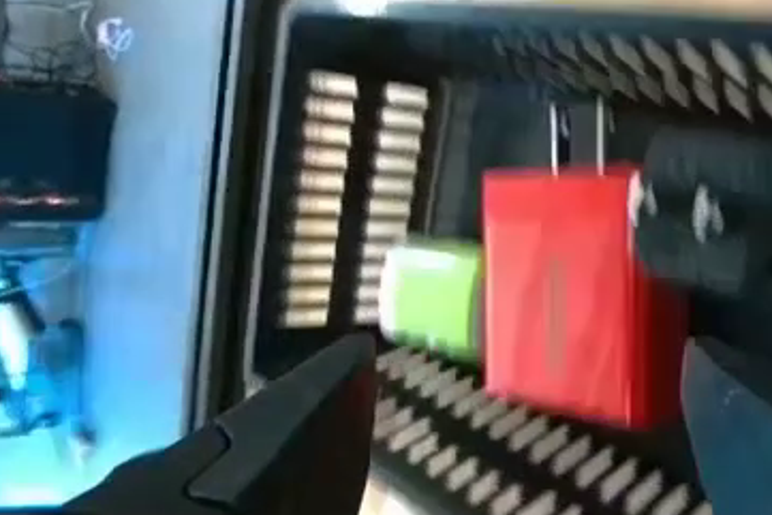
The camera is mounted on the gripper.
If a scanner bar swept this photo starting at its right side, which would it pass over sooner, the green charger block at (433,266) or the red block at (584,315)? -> the red block
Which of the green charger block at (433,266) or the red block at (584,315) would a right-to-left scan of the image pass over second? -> the green charger block
